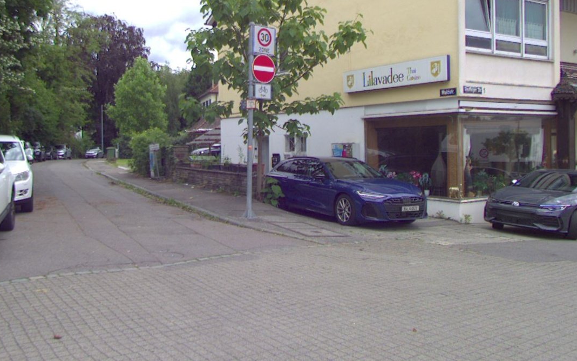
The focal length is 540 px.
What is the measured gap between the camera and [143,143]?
21.9 m

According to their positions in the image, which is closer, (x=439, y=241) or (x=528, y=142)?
(x=439, y=241)

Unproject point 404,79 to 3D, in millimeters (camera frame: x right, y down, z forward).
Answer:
(2989, -2566, 14480)

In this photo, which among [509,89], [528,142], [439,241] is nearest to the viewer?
[439,241]

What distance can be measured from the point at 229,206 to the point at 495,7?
27.5 feet

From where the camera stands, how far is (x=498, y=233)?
1188cm

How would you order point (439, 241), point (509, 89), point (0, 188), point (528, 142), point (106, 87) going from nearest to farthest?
1. point (0, 188)
2. point (439, 241)
3. point (509, 89)
4. point (528, 142)
5. point (106, 87)

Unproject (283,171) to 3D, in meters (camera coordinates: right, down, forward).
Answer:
(-0.18, -0.24, 14.44)

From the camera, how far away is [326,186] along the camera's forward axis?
41.1 ft

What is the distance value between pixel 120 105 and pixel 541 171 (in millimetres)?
36702

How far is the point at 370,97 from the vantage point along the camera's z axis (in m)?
15.7

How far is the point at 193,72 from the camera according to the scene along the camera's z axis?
46.7ft

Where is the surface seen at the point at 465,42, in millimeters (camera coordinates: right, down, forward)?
(4159, -3178, 13357)

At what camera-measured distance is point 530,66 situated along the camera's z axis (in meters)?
15.2

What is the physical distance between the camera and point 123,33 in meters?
75.6

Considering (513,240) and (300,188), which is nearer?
(513,240)

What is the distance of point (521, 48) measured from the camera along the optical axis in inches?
598

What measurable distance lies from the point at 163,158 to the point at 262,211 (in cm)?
1013

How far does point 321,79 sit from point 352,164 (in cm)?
409

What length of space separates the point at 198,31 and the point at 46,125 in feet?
132

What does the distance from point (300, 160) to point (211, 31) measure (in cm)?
477

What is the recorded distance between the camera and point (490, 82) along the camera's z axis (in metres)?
14.1
